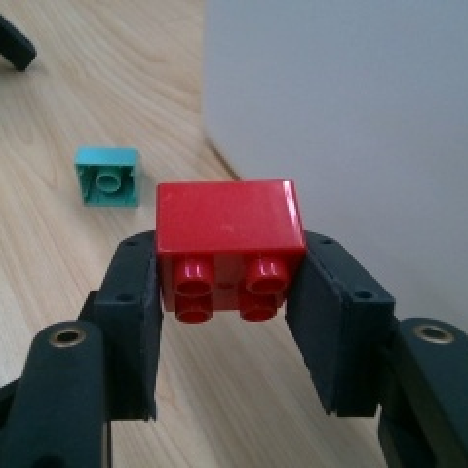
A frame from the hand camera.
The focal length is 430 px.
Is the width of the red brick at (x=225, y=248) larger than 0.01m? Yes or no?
Yes
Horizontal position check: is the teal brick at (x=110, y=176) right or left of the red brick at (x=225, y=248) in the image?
left
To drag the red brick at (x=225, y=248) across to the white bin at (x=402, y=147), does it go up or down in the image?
up
